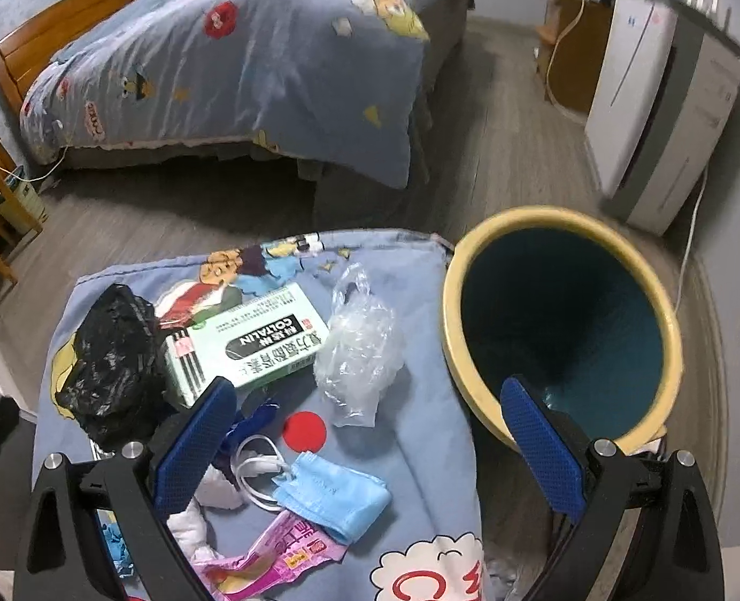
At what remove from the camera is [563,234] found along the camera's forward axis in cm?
31.5

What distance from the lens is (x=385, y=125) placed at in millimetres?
422

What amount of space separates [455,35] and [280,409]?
1606 millimetres

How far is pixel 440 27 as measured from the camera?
757 millimetres

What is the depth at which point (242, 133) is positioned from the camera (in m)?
0.516

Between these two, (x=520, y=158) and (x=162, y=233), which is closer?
(x=162, y=233)

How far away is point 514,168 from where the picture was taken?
2.506ft

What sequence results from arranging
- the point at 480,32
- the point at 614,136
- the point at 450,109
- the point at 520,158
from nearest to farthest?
the point at 614,136, the point at 520,158, the point at 450,109, the point at 480,32

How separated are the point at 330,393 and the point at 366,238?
180mm

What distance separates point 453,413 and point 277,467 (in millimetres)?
142

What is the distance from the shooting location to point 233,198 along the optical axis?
76.1 cm

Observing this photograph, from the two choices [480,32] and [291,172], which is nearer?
[291,172]

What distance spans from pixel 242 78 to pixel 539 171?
751mm

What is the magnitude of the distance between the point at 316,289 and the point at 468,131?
82.2cm

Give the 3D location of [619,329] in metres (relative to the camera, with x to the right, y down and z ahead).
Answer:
(0.300, 0.037, 0.311)

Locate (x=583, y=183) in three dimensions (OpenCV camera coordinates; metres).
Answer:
(0.594, -0.319, 0.731)

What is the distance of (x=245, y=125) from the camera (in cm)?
49.6

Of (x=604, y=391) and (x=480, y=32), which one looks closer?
(x=604, y=391)

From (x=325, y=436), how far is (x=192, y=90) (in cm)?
64.0

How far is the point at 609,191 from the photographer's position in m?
0.619

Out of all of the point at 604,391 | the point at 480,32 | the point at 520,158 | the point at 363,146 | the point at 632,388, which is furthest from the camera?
the point at 480,32

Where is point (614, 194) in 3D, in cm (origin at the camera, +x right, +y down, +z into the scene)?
(60.0, -25.4, 61.0)

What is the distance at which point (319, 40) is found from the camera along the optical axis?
35.3 centimetres
